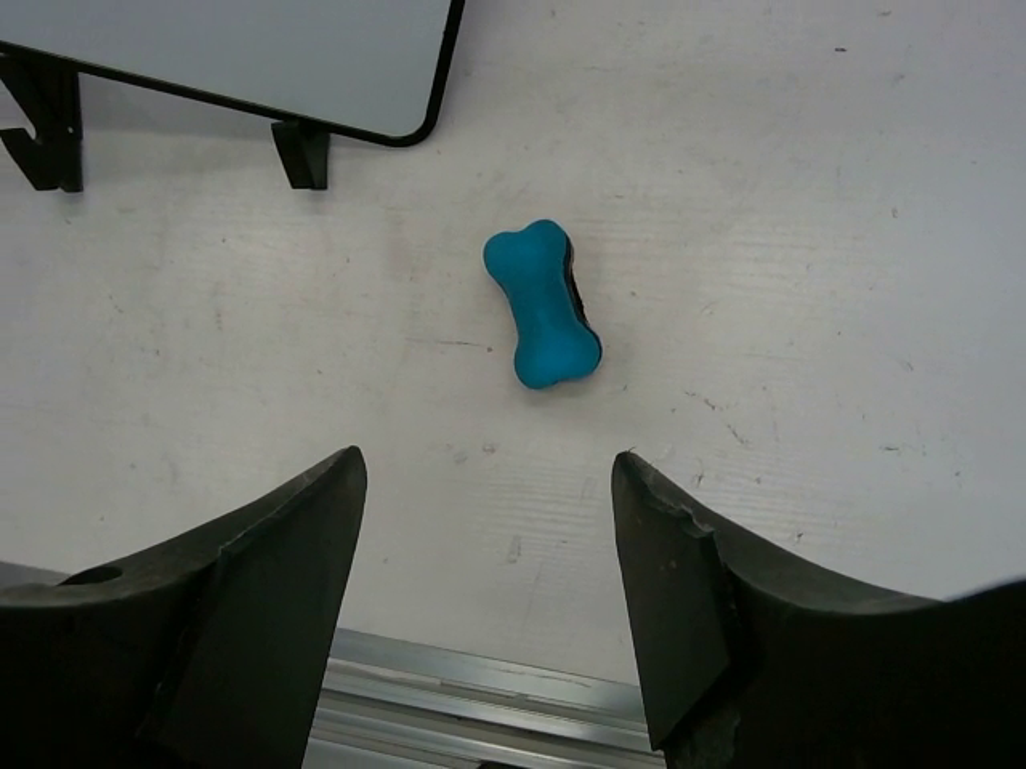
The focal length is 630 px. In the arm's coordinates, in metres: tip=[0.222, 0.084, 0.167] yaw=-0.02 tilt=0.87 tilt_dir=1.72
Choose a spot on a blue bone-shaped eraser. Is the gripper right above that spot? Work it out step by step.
Blue bone-shaped eraser: at (529, 263)
Going straight down, the gripper lands at: (564, 418)
Gap right in the image ≈ -0.013 m
Gap up in the image ≈ 0.070 m
Image right, in the arm's axes = (cos(yaw), sin(yaw)) = (cos(-0.02), sin(-0.02)) = (1.000, -0.020)
Image up, in the arm's axes = (-sin(yaw), cos(yaw)) = (0.020, 1.000)
Move = gap right · image right + gap up · image up = -0.013 · (1.000, -0.020) + 0.070 · (0.020, 1.000) = (-0.012, 0.070) m
Target = tip + move = (0.222, 0.084) + (-0.012, 0.070) = (0.210, 0.154) m
Length of the move = √((-0.012)² + 0.070²) = 0.071 m
Lined up (within 0.02 m)? 0.071 ≥ 0.02, so no
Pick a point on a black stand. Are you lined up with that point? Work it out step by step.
Black stand: at (300, 143)
Going straight down, the gripper lands at: (564, 418)
Gap right in the image ≈ -0.120 m
Gap up in the image ≈ 0.127 m
Image right, in the arm's axes = (cos(yaw), sin(yaw)) = (cos(-0.02), sin(-0.02)) = (1.000, -0.020)
Image up, in the arm's axes = (-sin(yaw), cos(yaw)) = (0.020, 1.000)
Move = gap right · image right + gap up · image up = -0.120 · (1.000, -0.020) + 0.127 · (0.020, 1.000) = (-0.117, 0.129) m
Target = tip + move = (0.222, 0.084) + (-0.117, 0.129) = (0.105, 0.213) m
Length of the move = √((-0.117)² + 0.129²) = 0.174 m
Lined up (within 0.02 m)? 0.174 ≥ 0.02, so no
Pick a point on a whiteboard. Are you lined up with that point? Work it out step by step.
Whiteboard: at (355, 64)
Going straight down, the gripper lands at: (564, 418)
Gap right in the image ≈ -0.089 m
Gap up in the image ≈ 0.156 m
Image right, in the arm's axes = (cos(yaw), sin(yaw)) = (cos(-0.02), sin(-0.02)) = (1.000, -0.020)
Image up, in the arm's axes = (-sin(yaw), cos(yaw)) = (0.020, 1.000)
Move = gap right · image right + gap up · image up = -0.089 · (1.000, -0.020) + 0.156 · (0.020, 1.000) = (-0.086, 0.158) m
Target = tip + move = (0.222, 0.084) + (-0.086, 0.158) = (0.136, 0.242) m
Length of the move = √((-0.086)² + 0.158²) = 0.180 m
Lined up (within 0.02 m)? 0.180 ≥ 0.02, so no
